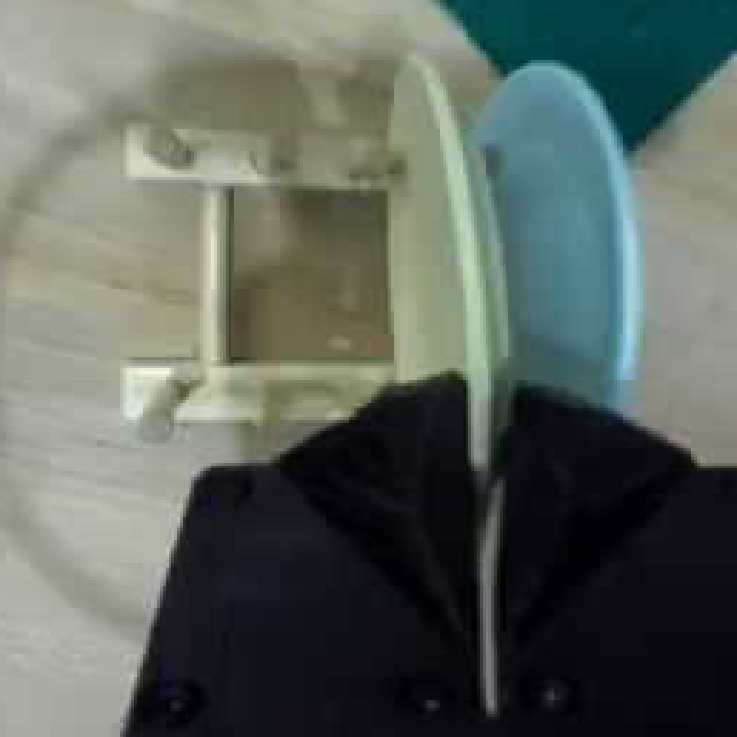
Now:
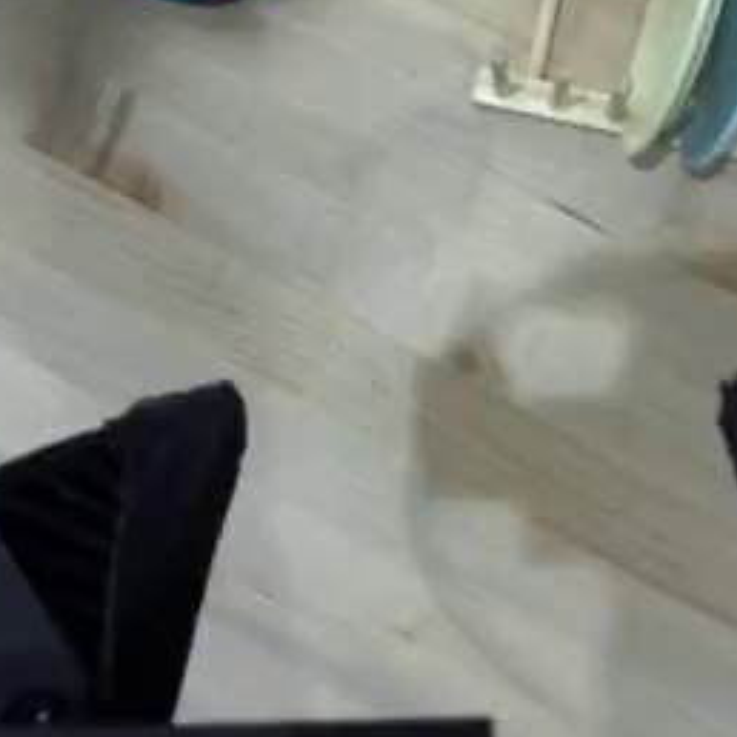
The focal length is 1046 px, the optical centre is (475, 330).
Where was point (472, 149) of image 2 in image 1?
[142, 478]
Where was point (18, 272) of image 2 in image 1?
out of view
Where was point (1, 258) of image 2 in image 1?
out of view
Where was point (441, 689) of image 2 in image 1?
out of view
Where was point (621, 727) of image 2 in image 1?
out of view
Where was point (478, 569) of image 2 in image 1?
out of view
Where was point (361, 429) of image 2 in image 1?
out of view
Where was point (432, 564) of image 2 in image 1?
out of view
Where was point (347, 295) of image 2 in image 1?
out of view
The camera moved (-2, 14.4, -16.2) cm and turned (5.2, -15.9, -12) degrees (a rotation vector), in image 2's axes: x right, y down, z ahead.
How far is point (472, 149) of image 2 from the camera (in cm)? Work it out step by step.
Match in image 1: (142, 478)
Lens distortion: small
With the camera's turn undone = (142, 478) rotated by (-5.2, 15.9, 12) degrees = (407, 525)
Shift in y = 525 - 149 = 376 px
Pixels from centre = 525 - 330 = 195 px
Depth = (focal length * move down - pixels from centre * move ahead) / shift = (1046 * 14.4 - 195 * (-16.2)) / 376 = (15062.4 - (-3159)) / 376 = 18221.4 / 376 = 48.5 cm
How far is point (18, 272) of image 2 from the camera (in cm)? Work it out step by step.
Match in image 1: out of view, so can't triangulate
Depth: about 49.8 cm
